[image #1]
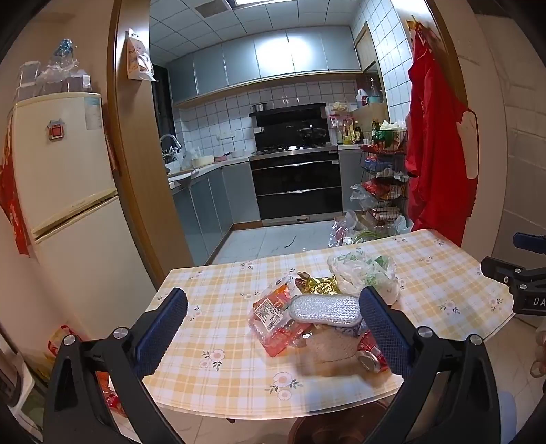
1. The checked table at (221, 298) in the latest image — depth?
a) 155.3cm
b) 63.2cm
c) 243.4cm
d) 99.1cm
b
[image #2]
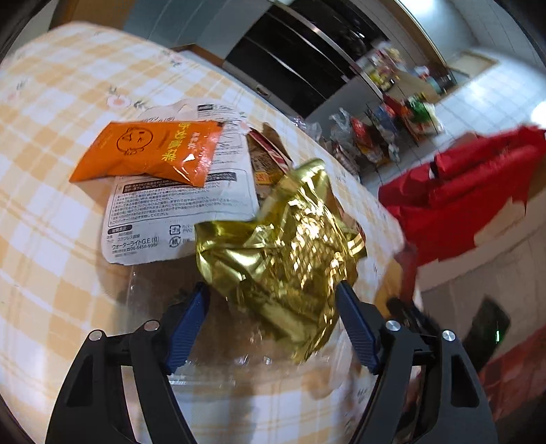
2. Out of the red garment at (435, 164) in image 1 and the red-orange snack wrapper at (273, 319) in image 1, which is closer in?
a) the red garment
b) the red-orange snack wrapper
b
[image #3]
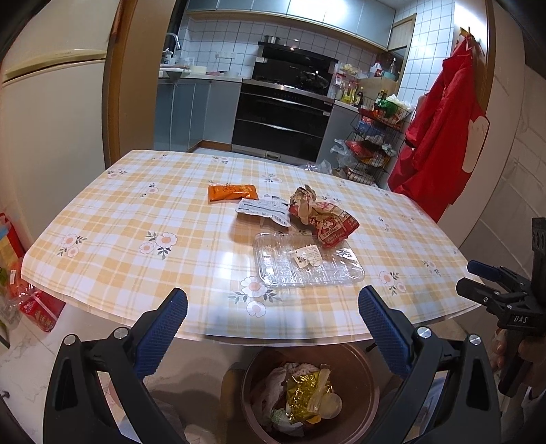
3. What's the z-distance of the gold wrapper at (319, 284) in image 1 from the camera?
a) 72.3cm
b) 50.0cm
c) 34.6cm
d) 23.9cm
b
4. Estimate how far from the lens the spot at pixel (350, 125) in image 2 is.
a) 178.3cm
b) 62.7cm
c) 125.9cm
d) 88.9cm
c
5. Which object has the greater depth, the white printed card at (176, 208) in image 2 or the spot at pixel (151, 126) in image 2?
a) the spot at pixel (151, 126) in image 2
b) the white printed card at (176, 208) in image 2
a
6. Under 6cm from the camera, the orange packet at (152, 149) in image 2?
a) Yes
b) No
b
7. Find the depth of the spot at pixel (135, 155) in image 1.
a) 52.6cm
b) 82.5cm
b
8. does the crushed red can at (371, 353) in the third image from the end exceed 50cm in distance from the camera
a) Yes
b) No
b
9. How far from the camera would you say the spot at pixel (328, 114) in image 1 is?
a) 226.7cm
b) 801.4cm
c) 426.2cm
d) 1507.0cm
a
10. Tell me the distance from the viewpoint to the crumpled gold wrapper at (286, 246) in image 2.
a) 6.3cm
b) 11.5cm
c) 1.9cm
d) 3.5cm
b
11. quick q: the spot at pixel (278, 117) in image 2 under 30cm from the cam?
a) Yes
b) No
b
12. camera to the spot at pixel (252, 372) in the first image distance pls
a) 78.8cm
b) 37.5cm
b
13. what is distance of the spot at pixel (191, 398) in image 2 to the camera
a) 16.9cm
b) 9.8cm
b
